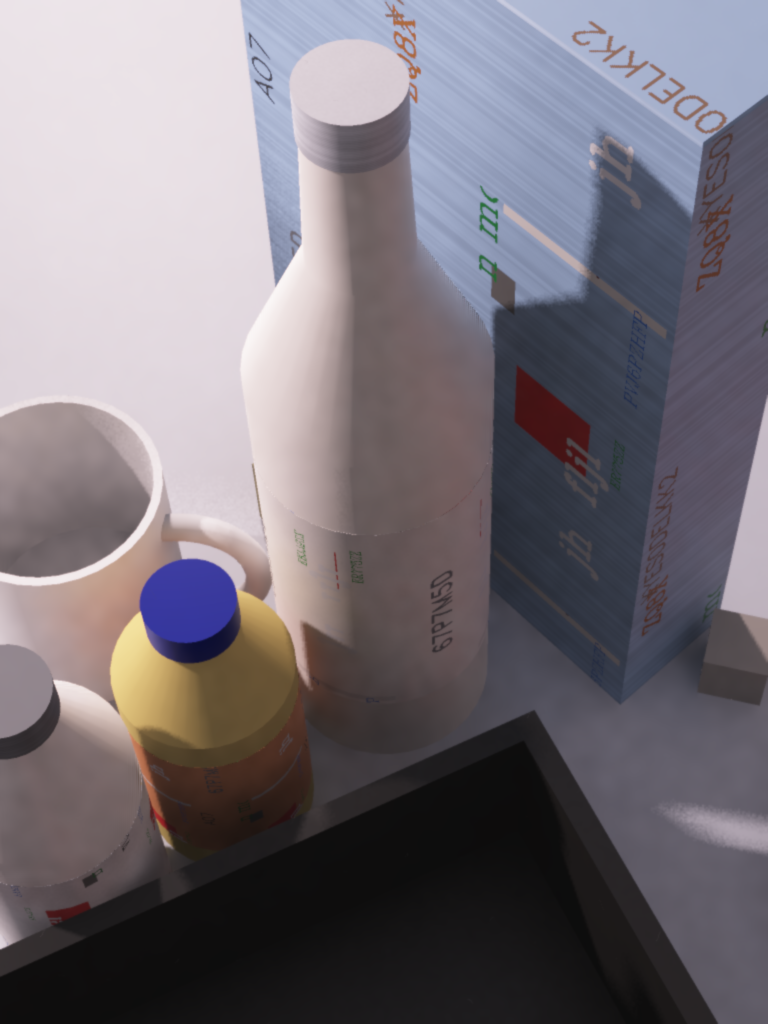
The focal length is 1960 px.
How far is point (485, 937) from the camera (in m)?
0.676
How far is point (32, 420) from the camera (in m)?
0.710
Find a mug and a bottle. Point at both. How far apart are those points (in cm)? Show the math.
Mug: pixel (77, 520), depth ≈ 76.8 cm
Bottle: pixel (372, 427), depth ≈ 55.6 cm
Offset in the image plane ≈ 12.0 cm
Depth offset = 76.8 - 55.6 = 21.2 cm
Straight-line distance = √(offset in the image plane² + depth offset²) = √(12.0² + 21.2²) = 24.4 cm
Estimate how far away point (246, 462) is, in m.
0.793
